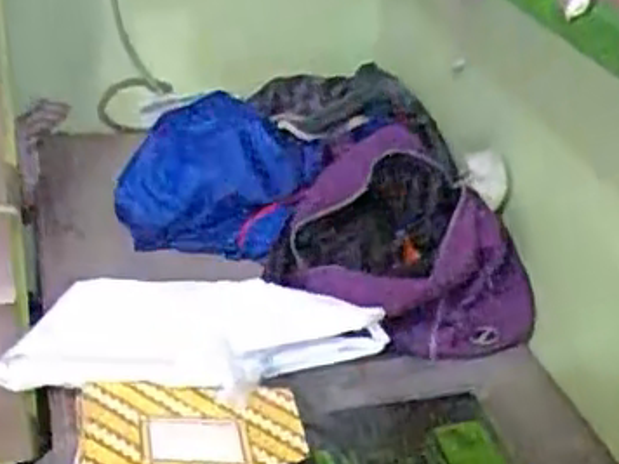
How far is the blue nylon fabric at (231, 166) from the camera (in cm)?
134.6
